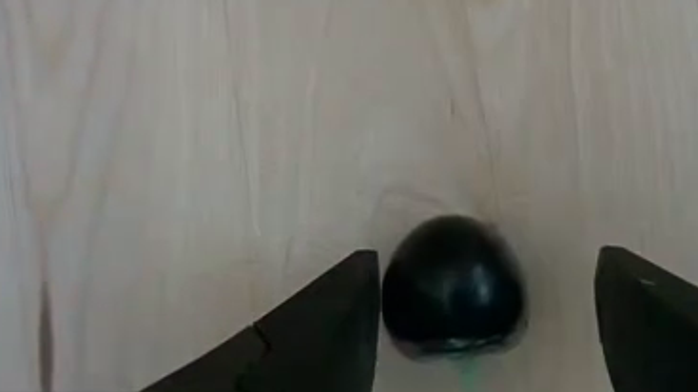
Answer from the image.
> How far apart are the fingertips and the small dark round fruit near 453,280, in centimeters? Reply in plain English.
The small dark round fruit near 453,280 lies roughly 1.1 centimeters from the fingertips.
